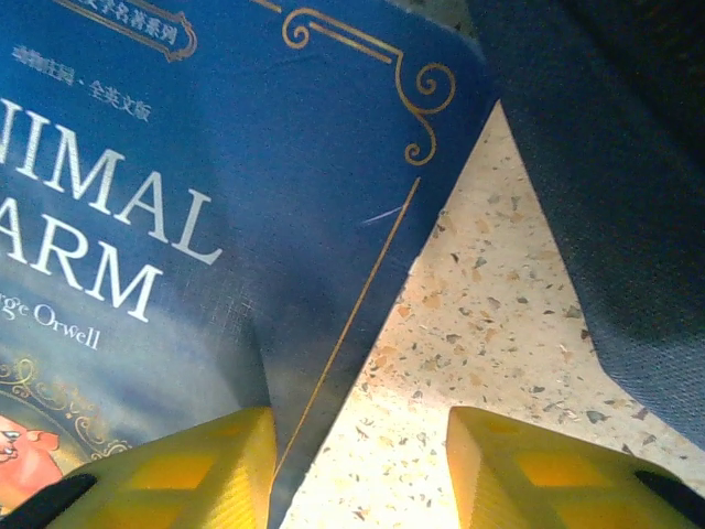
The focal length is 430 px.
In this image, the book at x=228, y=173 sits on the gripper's left.
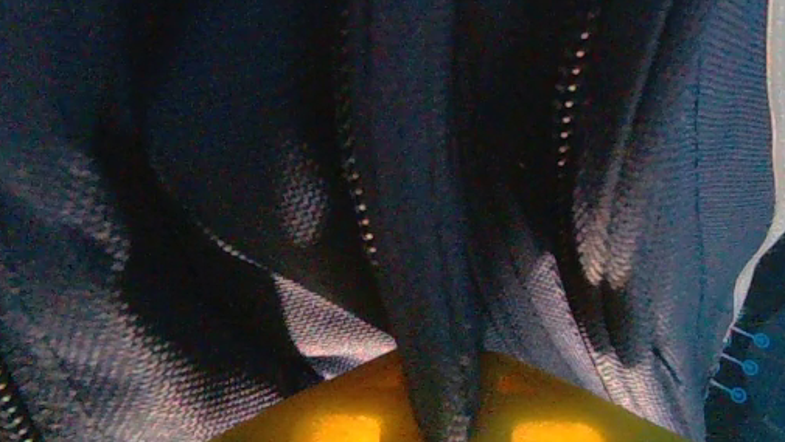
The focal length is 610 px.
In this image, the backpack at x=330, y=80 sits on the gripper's left.
